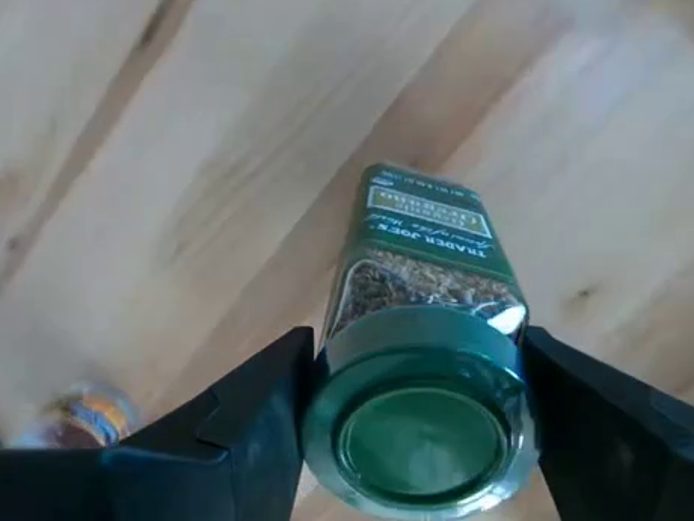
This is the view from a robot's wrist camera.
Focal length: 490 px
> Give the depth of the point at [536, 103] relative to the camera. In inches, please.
~6.9in.
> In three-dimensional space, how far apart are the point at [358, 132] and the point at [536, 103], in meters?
~0.066m.
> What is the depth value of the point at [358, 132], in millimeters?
~185mm.
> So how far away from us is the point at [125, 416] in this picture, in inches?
~9.0in.
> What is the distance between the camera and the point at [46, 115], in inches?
~7.6in.
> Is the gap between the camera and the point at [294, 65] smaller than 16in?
Yes.
